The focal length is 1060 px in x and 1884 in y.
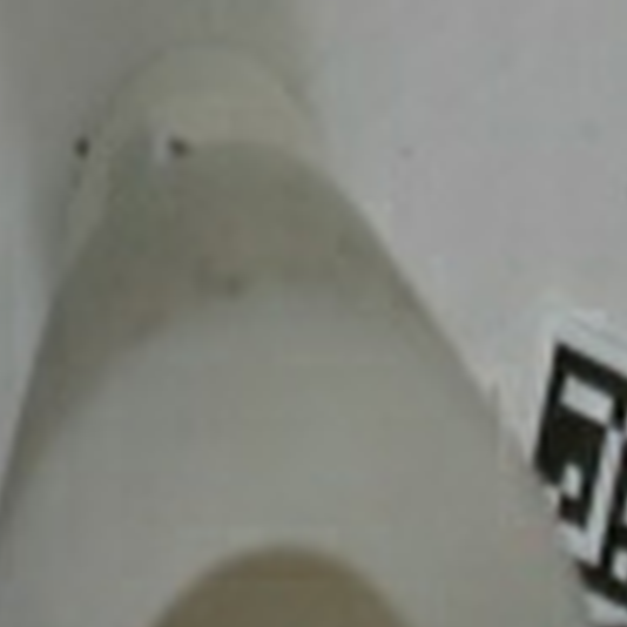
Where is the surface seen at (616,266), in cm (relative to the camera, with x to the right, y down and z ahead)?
(4.5, -0.4, 16.6)

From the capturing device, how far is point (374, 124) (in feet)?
0.517

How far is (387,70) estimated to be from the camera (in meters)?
0.157

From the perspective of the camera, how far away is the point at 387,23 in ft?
0.511

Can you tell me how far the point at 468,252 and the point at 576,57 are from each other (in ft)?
0.073

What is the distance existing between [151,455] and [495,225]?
10.6cm

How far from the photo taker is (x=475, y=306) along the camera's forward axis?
6.45 inches

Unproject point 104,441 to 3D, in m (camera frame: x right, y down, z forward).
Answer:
(-0.012, 0.004, 0.063)

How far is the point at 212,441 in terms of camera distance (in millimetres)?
64

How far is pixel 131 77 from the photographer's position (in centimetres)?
15.2

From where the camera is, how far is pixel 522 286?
0.164 meters

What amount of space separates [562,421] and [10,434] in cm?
8.3

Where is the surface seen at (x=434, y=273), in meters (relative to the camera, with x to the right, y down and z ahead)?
(0.018, -0.004, 0.162)

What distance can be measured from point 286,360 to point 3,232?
9.9 centimetres

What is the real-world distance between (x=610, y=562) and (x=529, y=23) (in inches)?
1.92

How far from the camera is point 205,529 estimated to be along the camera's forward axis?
0.064 meters

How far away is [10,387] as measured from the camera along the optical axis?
0.156 meters
